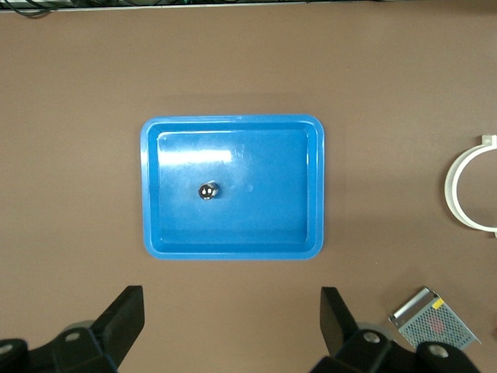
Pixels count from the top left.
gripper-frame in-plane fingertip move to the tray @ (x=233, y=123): Left 0.9 inches, up 5.9 inches.
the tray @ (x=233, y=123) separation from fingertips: 16.7 inches.
